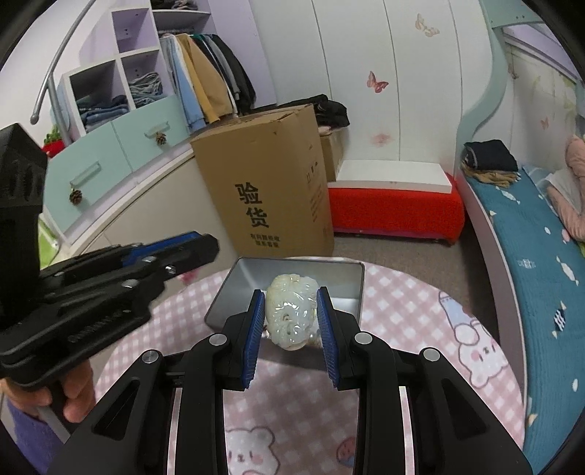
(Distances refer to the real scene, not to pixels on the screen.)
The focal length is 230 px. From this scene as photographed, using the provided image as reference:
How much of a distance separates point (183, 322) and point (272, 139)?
0.607 meters

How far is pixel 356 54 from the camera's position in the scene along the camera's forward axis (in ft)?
2.890

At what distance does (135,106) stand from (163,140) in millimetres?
211

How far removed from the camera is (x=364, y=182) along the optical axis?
111.7 centimetres

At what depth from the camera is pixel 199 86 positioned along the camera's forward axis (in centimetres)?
79.1

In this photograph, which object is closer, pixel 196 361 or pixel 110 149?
pixel 196 361

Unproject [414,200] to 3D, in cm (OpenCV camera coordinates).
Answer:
(64.2, -21.6, 101.0)

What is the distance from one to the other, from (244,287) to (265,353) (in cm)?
9.0

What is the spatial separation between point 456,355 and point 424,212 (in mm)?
1056

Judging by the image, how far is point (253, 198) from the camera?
900mm

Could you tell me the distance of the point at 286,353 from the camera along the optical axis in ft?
0.634

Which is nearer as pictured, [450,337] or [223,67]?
[450,337]

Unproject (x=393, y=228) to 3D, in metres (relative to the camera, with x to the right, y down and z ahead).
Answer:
(0.588, -0.082, 1.177)

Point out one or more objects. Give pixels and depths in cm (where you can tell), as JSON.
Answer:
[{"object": "tall cardboard box", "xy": [271, 183], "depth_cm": 81.6}, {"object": "rail", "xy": [52, 67]}, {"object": "pale carved pendant", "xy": [291, 311], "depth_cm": 11.8}]

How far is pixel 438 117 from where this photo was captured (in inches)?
37.28

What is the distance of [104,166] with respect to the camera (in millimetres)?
574

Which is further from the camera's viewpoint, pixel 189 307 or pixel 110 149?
pixel 110 149

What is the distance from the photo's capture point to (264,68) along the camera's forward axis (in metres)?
1.048
